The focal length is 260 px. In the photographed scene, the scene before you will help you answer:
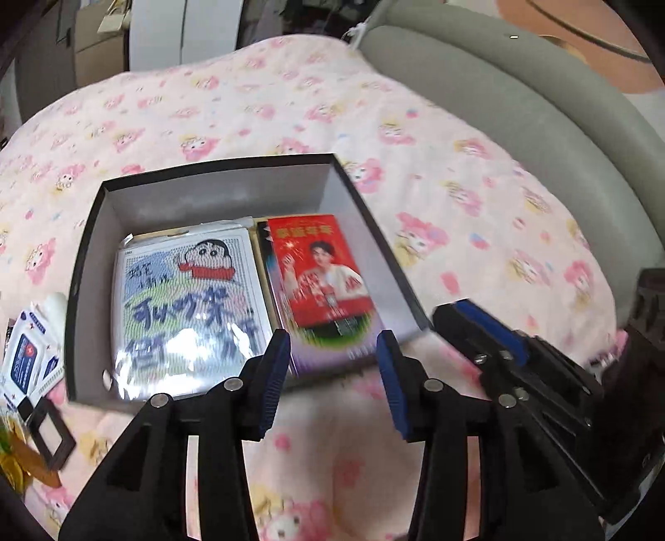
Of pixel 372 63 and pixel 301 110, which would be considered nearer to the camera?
pixel 301 110

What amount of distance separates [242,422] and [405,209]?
392 mm

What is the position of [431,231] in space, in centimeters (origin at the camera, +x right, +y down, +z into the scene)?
(15.5, -6.3, 37.0)

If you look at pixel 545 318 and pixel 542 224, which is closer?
pixel 545 318

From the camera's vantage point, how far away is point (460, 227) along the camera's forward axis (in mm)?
373

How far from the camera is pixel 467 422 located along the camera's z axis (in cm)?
6.1

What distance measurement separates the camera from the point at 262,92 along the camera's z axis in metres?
0.611

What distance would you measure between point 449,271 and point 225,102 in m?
0.679

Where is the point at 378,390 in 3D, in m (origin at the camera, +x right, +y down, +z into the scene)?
(0.051, 0.127, 0.250)

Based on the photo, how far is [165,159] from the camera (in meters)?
0.375

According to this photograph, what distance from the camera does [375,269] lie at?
27.4 centimetres

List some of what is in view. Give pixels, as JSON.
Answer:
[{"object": "yellow wrapper", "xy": [13, 464]}]

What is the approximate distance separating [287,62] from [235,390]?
1.042m

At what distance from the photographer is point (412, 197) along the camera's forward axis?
411mm

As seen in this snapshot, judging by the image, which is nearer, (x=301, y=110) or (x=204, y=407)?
(x=204, y=407)

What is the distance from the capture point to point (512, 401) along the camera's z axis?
0.197ft

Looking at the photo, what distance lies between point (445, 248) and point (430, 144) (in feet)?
1.010

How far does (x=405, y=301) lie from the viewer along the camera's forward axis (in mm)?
234
